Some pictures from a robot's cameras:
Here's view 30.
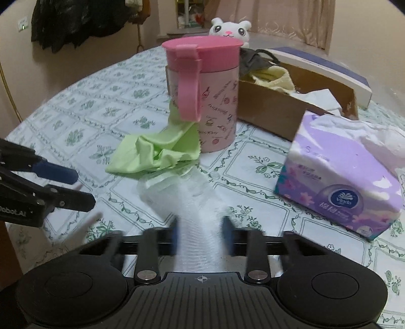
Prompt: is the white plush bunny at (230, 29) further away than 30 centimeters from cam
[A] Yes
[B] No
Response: A

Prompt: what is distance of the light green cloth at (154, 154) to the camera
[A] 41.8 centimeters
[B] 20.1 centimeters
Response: B

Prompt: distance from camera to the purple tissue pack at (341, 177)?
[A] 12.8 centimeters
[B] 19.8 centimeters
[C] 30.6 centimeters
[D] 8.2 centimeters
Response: A

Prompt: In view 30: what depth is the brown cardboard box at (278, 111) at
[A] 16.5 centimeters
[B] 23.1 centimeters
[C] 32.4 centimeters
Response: B

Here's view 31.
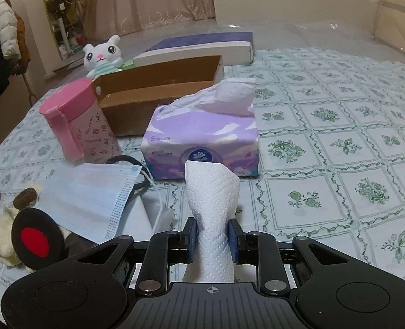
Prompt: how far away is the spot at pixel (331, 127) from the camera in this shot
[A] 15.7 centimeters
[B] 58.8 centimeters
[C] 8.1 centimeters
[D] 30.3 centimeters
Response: D

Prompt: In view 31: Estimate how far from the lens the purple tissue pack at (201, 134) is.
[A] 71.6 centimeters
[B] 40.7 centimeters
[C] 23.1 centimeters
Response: C

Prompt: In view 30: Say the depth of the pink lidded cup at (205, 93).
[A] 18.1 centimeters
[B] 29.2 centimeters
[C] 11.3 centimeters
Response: A

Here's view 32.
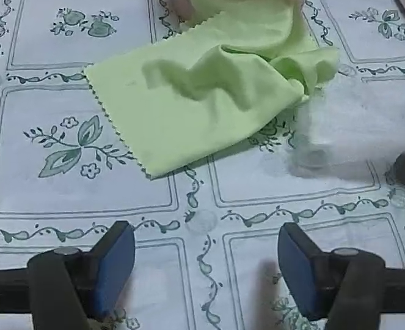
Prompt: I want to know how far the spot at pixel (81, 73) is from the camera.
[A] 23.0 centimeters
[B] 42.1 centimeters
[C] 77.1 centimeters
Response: A

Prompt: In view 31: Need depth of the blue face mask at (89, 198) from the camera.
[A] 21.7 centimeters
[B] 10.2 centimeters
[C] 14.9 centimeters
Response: A

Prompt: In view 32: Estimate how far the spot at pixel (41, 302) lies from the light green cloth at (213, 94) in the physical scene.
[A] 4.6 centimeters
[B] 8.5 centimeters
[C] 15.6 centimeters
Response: C

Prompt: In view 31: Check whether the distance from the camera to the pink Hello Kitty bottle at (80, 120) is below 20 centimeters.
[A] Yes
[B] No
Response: B

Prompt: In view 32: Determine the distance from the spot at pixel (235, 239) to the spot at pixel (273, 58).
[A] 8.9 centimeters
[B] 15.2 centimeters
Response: A

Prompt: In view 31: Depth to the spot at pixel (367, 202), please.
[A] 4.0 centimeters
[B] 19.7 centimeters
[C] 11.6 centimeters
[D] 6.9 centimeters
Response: B

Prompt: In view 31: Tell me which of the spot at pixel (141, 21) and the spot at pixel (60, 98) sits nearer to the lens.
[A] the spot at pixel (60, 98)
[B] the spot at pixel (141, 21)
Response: A

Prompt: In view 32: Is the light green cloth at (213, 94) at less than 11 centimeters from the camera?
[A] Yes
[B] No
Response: B

